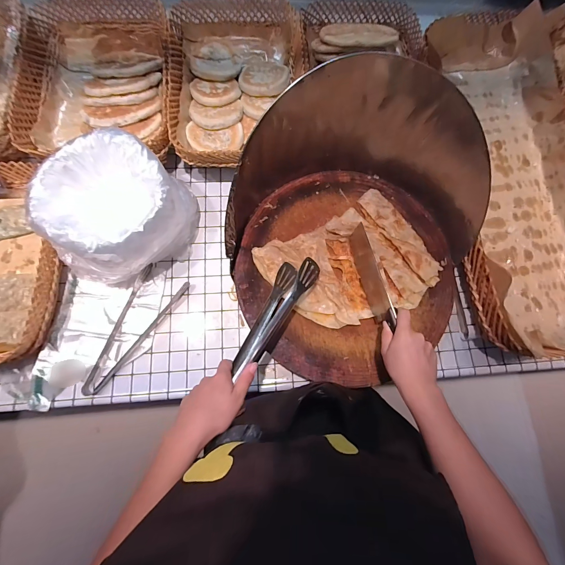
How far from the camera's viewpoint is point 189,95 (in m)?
0.64

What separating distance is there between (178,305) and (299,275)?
286 millimetres

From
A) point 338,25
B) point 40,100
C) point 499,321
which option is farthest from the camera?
point 338,25

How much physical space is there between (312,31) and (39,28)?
23.69 inches

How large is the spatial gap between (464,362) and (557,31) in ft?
3.02

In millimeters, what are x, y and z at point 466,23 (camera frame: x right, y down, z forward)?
(457, -642, 672)

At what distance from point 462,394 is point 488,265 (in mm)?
1285

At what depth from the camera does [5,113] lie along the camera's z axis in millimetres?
540

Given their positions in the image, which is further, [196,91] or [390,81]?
[196,91]

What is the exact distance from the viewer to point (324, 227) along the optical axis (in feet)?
2.04

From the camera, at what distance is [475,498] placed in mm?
324

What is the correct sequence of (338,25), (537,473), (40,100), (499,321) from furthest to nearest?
(537,473) > (338,25) > (40,100) > (499,321)

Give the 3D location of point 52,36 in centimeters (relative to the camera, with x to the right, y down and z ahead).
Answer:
(-49.7, -53.8, 63.4)

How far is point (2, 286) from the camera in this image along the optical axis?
580mm

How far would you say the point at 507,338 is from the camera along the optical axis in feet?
1.69

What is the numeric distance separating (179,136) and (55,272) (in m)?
0.36

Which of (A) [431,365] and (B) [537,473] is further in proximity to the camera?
(B) [537,473]

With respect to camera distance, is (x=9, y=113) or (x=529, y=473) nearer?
(x=9, y=113)

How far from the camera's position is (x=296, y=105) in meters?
0.43

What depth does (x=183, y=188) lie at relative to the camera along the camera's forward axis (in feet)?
2.02

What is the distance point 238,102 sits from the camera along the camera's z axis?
64.9 centimetres

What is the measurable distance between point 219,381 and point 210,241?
0.35 m

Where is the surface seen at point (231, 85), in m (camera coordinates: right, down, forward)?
(-0.114, -0.454, 0.653)
